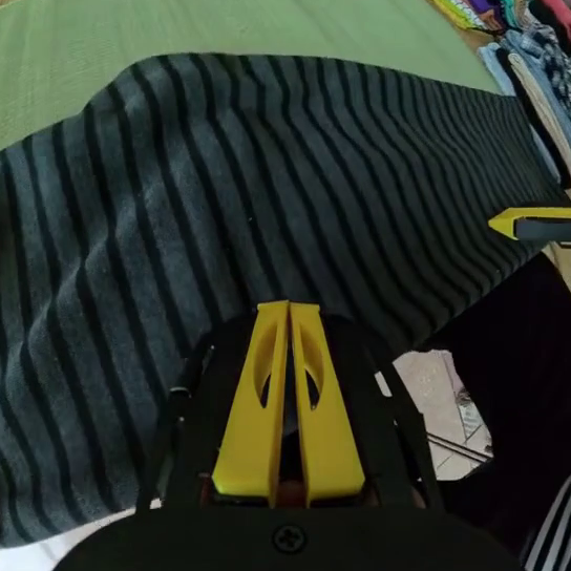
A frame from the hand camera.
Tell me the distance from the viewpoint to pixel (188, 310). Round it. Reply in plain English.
I'd estimate 7 in.
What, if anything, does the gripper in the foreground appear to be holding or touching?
The gripper appears to be touching a dark gray fabric item with black stripes.
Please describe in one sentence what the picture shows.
The picture shows a black gripper with yellow fingers at a dark gray, black-striped piece of fabric lying partly over a light green surface, with a second yellow-tipped gripper at the right and a pile of assorted clothes in the upper right corner.
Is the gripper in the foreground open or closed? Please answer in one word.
Closed
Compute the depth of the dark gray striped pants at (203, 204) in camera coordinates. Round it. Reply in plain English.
Maybe 8 in.
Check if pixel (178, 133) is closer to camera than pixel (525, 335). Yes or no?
yes
